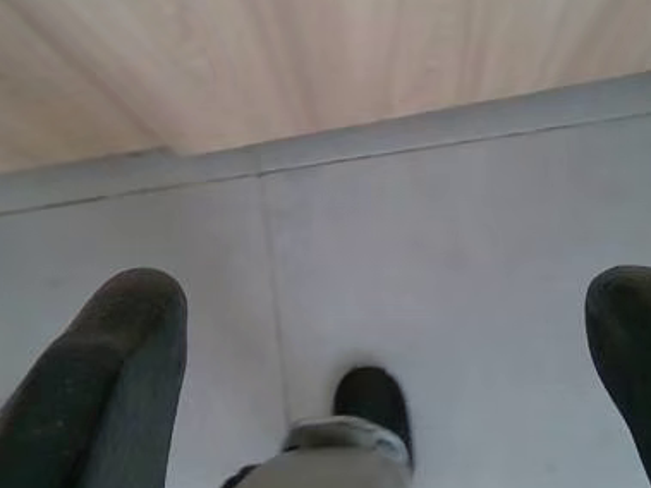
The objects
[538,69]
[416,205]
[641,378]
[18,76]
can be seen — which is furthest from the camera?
[416,205]

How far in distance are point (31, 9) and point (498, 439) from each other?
49.1cm

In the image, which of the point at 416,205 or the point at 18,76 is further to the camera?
the point at 416,205

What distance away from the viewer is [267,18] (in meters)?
0.42

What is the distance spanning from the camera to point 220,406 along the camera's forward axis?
0.64 meters

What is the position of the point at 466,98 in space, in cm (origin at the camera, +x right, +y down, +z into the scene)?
(12.2, -12.7, 60.6)

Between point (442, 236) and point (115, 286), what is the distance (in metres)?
0.57

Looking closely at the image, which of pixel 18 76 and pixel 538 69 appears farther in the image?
pixel 538 69

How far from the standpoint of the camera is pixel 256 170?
0.68 metres

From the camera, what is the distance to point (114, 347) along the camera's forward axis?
0.07 meters

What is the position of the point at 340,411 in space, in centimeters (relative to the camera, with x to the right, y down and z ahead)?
(1.3, 15.0, 62.0)

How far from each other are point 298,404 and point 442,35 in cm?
34.8

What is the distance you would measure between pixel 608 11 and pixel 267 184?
0.33 metres

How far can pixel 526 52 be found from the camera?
20.57 inches

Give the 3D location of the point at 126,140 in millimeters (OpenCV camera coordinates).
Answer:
(-177, -92, 610)

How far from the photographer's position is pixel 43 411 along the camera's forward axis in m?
0.06

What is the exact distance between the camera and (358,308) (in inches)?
25.36

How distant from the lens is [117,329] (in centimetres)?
7.9

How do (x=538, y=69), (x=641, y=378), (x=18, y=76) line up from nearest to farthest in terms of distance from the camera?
(x=641, y=378) → (x=18, y=76) → (x=538, y=69)

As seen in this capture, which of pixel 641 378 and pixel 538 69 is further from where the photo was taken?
pixel 538 69

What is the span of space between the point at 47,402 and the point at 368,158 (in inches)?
24.07

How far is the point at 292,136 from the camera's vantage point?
67.9 centimetres

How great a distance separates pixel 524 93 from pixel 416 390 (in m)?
0.28
